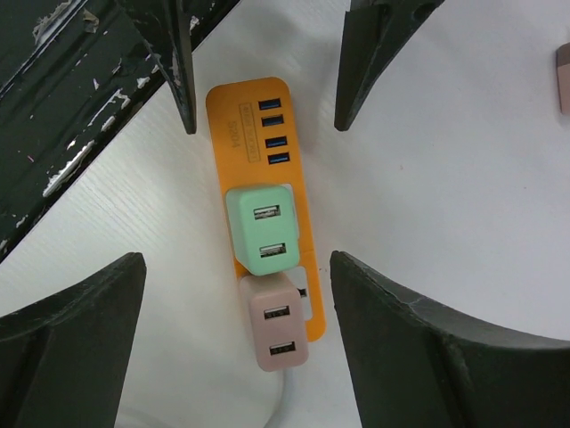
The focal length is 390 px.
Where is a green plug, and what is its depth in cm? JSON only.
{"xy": [264, 225], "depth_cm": 17.7}
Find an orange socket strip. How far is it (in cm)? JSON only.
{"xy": [237, 115], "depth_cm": 21.8}
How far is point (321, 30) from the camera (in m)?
0.247
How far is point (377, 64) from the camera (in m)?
0.170
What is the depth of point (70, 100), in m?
0.239
